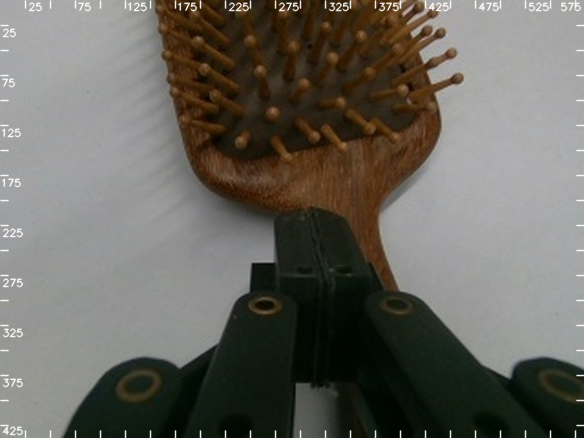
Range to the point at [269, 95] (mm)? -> 99
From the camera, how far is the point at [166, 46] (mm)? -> 103
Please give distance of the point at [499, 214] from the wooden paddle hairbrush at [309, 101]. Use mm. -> 77
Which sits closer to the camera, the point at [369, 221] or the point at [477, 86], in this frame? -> point at [369, 221]
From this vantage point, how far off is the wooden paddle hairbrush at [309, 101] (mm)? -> 101
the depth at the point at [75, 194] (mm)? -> 120
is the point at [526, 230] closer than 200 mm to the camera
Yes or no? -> Yes.
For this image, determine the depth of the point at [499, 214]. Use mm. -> 134
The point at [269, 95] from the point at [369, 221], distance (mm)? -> 40
